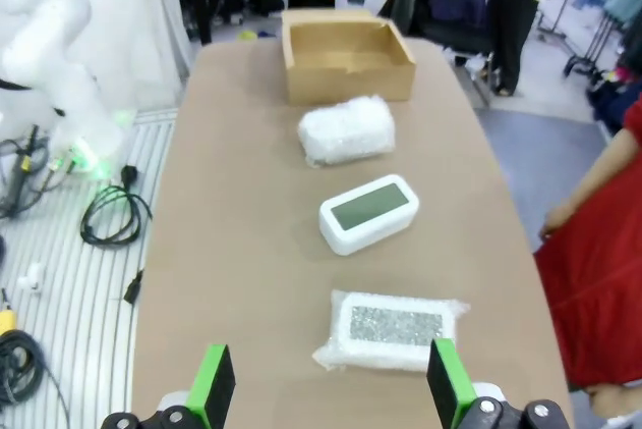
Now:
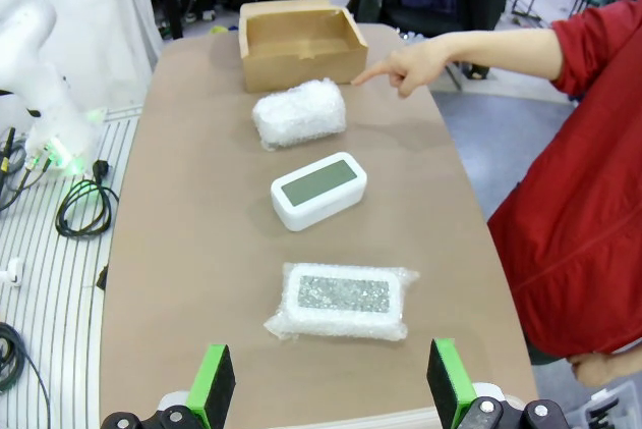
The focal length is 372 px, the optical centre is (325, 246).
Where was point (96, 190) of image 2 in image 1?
[124, 196]
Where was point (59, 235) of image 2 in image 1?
[84, 243]
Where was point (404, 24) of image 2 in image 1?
[436, 37]
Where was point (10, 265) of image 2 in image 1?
[30, 270]
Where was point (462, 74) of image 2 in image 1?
[490, 91]
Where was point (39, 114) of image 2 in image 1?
[64, 113]
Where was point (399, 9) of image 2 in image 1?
[430, 22]
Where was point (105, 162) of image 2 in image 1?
[134, 168]
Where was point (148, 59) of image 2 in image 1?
[174, 61]
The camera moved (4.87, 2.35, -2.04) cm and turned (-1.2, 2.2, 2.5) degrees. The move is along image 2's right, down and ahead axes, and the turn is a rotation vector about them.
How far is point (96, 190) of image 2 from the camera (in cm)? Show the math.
Match in image 1: (124, 196)
Lens distortion: too large to triangulate
Estimated depth ≈ 70.4 cm
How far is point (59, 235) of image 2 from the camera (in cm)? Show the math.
Match in image 1: (84, 243)
Lens distortion: too large to triangulate
Estimated depth ≈ 66.7 cm
